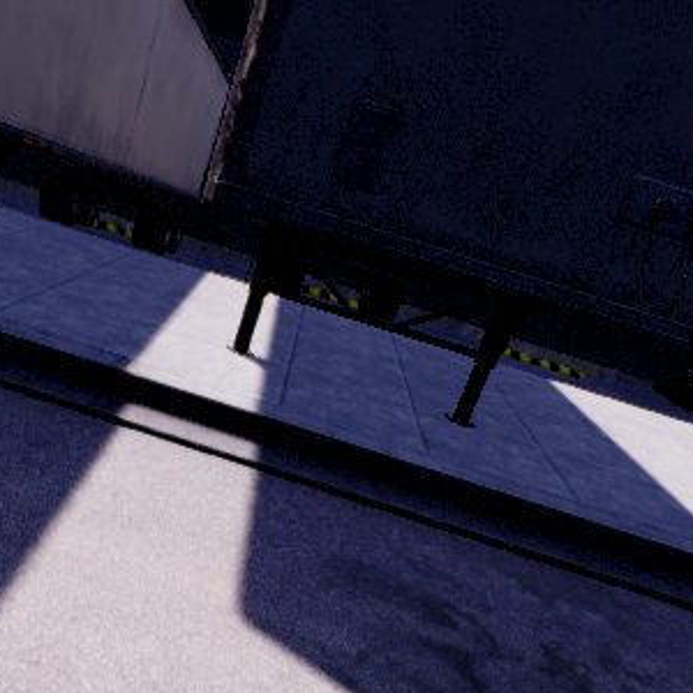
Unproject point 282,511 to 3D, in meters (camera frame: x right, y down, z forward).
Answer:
(-0.43, 1.10, 4.79)

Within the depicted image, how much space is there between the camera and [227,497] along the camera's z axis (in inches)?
185

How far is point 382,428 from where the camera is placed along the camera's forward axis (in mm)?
6370

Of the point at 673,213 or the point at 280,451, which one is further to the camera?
the point at 280,451

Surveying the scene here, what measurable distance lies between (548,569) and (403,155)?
3257 mm

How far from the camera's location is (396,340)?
1030 cm

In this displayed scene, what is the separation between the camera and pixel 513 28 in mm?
3554

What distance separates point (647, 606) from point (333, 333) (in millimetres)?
5034

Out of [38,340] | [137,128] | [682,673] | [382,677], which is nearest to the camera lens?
[382,677]

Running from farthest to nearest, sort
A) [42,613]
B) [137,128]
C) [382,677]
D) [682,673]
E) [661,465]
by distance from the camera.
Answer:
[137,128]
[661,465]
[682,673]
[382,677]
[42,613]

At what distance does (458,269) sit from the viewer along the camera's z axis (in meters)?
3.66

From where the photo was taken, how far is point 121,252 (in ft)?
32.9

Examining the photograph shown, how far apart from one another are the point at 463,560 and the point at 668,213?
2.51m

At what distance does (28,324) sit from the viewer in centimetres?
585

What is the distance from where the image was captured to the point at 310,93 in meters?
3.54

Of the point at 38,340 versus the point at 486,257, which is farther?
the point at 38,340

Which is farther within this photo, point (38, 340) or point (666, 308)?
point (38, 340)

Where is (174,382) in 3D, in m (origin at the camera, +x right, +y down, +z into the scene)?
(-1.34, 0.29, 5.63)

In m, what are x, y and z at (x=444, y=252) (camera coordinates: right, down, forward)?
(0.41, -0.39, 3.65)

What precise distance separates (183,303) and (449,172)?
17.3ft

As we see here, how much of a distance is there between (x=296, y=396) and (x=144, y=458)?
1885mm

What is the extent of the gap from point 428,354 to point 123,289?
409 centimetres

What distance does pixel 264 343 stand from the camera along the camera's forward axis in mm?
7854
